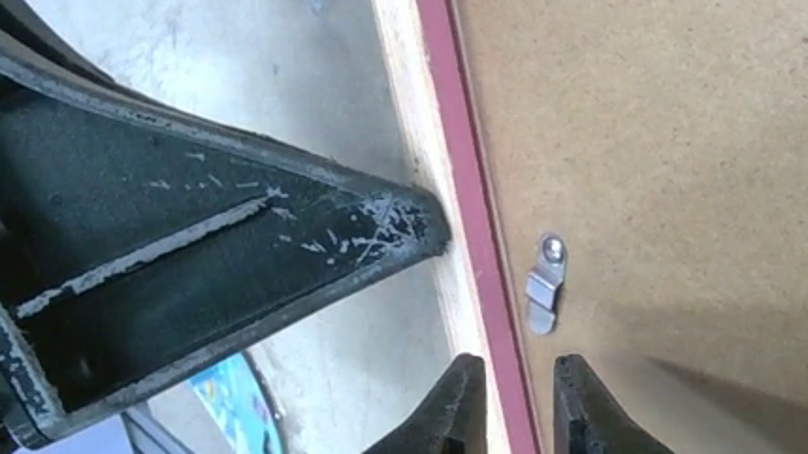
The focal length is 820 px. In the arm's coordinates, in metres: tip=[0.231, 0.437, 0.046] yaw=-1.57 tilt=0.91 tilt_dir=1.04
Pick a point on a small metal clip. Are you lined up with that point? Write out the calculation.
Small metal clip: at (549, 274)
Where the gripper would land if lowered vertically: (594, 333)
Gap right in the image: about -0.012 m
Gap up in the image: about 0.009 m
Image right, in the arm's axes = (cos(yaw), sin(yaw)) = (cos(-1.57), sin(-1.57)) = (0.001, -1.000)
Image up, in the arm's axes = (-sin(yaw), cos(yaw)) = (1.000, 0.001)
Move = gap right * image right + gap up * image up = -0.012 * (0.001, -1.000) + 0.009 * (1.000, 0.001) = (0.009, 0.012) m
Goal = tip + move = (0.231, 0.437) + (0.009, 0.012) = (0.240, 0.449) m
Length of the move = sqrt(0.009^2 + 0.012^2) = 0.015 m
Lined up (within 0.02 m)? 0.015 < 0.02, so yes
